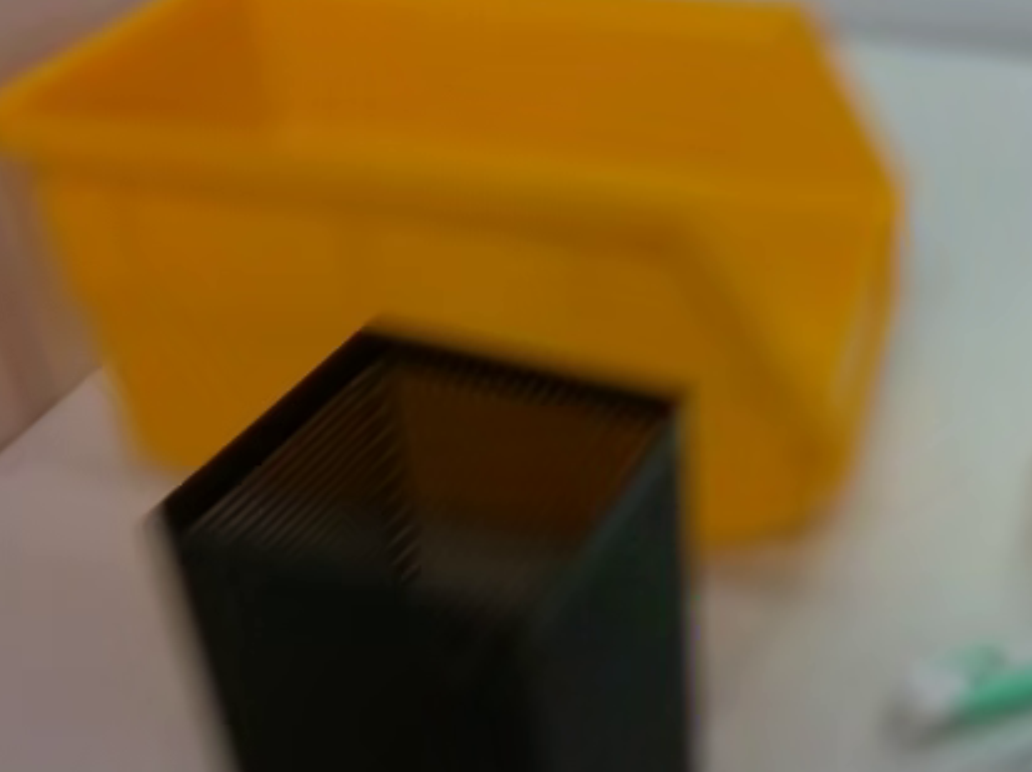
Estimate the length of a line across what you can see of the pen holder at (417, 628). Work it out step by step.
True span ≈ 9.1 cm
Edge pixels: (205, 657), (683, 641)
Span in pixels = √((683 − 205)² + (657 − 641)²) = 478 px
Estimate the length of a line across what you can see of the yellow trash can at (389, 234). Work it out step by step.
True span ≈ 23.6 cm
Edge pixels: (39, 197), (890, 287)
Span in pixels = √((890 − 39)² + (287 − 197)²) = 856 px
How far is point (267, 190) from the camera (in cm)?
36.8
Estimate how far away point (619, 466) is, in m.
0.305
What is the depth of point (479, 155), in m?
0.496
